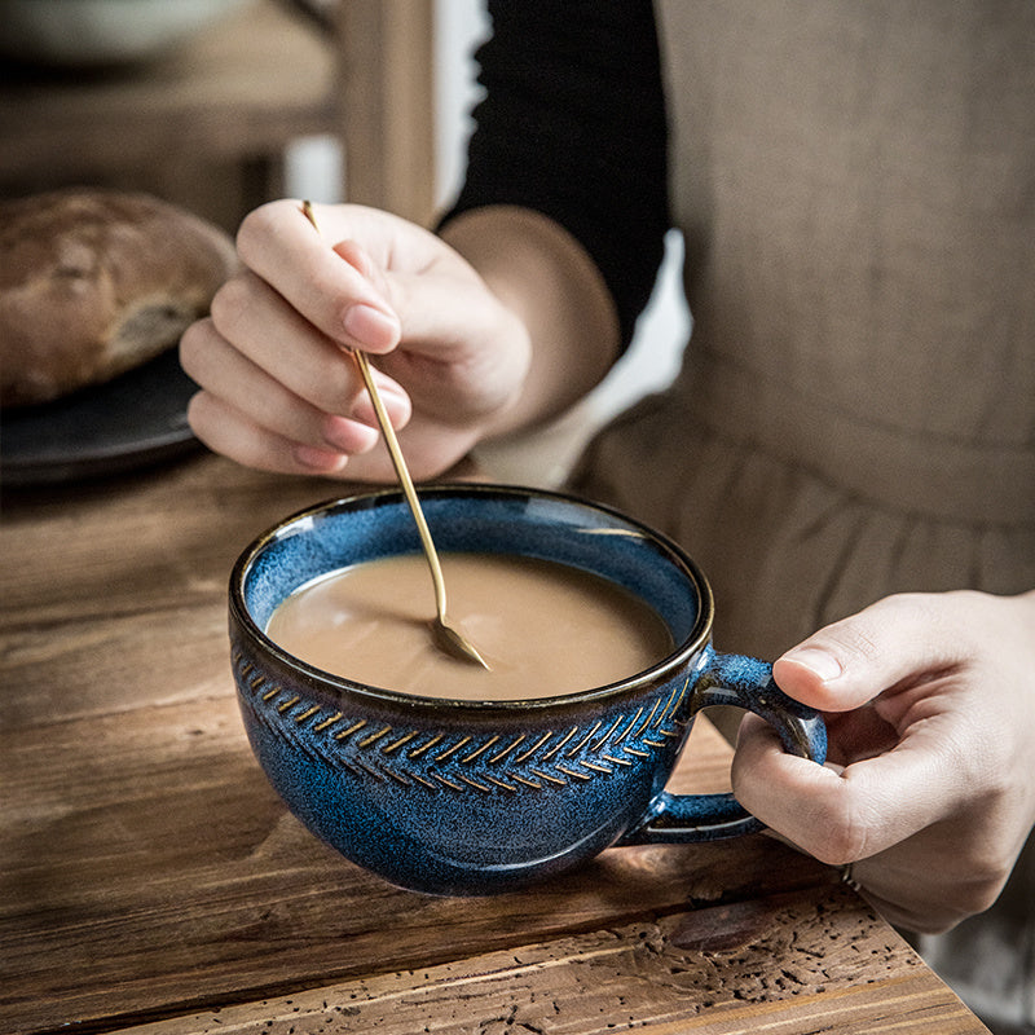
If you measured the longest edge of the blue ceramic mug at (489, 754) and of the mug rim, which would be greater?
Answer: blue ceramic mug
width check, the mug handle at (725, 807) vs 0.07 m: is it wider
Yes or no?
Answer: No.
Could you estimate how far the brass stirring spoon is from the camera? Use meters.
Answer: 0.539
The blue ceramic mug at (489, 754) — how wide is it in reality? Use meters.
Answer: 0.098
